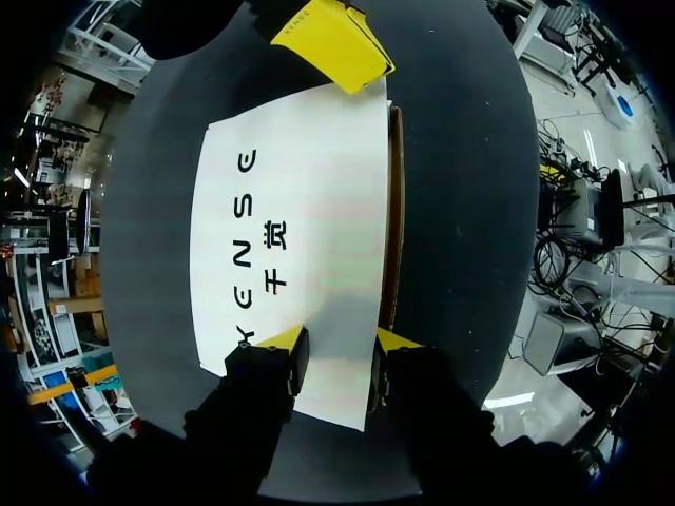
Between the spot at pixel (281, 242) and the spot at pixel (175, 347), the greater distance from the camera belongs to the spot at pixel (175, 347).
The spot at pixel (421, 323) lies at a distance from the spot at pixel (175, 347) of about 271 mm.
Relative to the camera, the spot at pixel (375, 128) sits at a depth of 85 mm.
